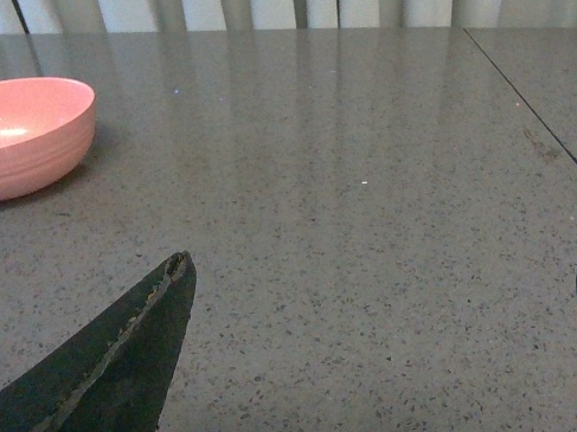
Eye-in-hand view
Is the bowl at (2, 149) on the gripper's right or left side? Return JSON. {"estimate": "left"}
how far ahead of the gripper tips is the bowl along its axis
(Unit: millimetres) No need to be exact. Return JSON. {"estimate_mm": 174}
